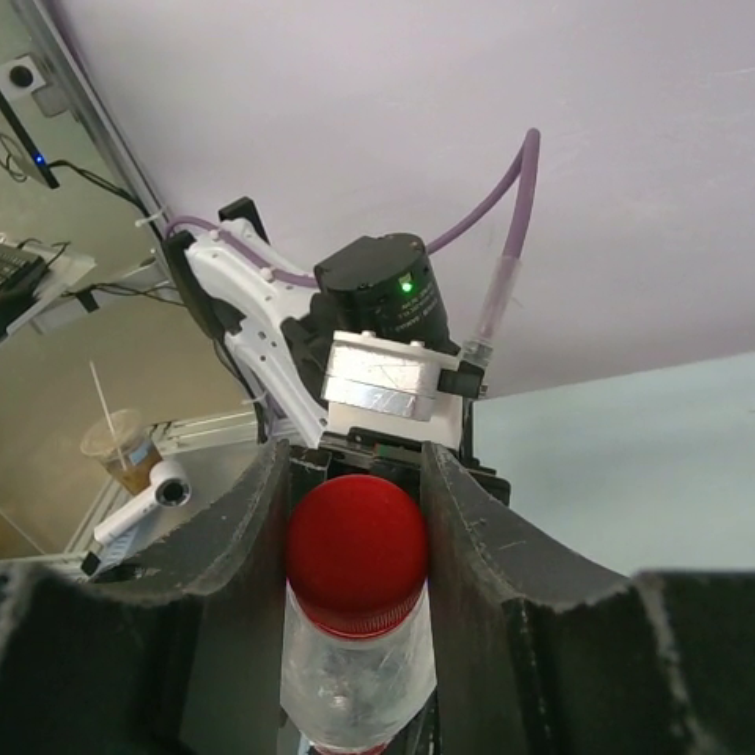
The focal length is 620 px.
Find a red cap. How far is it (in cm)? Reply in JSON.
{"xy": [356, 543], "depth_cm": 12.2}
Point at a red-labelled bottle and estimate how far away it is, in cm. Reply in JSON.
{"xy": [367, 664], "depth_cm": 18.7}
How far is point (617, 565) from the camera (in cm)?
61.4
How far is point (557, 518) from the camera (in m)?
0.682
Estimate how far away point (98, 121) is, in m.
0.731
